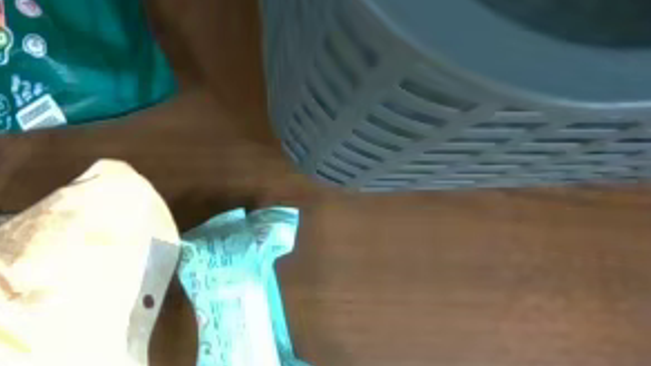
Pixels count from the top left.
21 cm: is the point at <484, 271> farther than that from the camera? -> yes
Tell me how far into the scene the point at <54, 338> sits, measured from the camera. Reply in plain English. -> The depth is 36.2 cm.
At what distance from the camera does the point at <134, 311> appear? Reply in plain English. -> I'd say 37.6 cm.
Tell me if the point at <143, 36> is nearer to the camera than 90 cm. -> yes
